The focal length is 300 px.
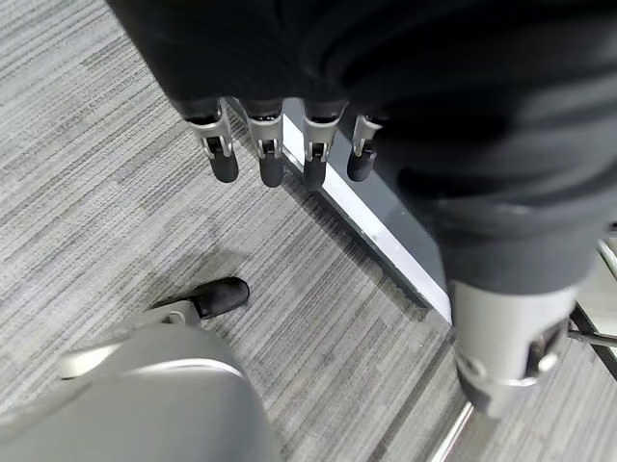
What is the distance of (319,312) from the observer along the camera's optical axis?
0.694 meters

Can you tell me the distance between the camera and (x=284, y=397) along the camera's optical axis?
0.647 meters

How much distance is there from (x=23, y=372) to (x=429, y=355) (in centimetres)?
84.5

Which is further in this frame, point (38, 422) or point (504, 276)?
point (38, 422)

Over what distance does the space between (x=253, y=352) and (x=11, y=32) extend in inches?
29.20

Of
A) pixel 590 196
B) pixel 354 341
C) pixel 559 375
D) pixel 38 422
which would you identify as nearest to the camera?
pixel 590 196

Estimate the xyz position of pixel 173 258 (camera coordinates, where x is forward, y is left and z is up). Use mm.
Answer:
(592, 279, -22)

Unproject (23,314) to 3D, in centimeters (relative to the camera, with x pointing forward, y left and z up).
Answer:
(51.0, 49.6, -11.4)

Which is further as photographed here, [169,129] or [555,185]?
[169,129]

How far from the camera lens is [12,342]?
0.497m

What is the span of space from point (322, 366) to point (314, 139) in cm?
63.2

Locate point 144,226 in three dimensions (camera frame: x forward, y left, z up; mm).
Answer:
(581, 329, 39)

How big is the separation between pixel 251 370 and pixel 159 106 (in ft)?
1.862

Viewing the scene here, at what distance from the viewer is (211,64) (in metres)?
0.065

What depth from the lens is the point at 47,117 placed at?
54.2cm

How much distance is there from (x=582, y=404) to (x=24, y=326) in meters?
1.544

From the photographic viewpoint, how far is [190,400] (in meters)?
0.166

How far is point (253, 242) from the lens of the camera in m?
0.649

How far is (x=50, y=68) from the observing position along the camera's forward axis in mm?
547

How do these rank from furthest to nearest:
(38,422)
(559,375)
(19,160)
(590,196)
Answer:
(559,375) > (19,160) > (38,422) > (590,196)

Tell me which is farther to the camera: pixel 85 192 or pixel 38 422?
pixel 85 192

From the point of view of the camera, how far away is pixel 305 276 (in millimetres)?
686

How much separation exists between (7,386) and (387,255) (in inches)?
26.90
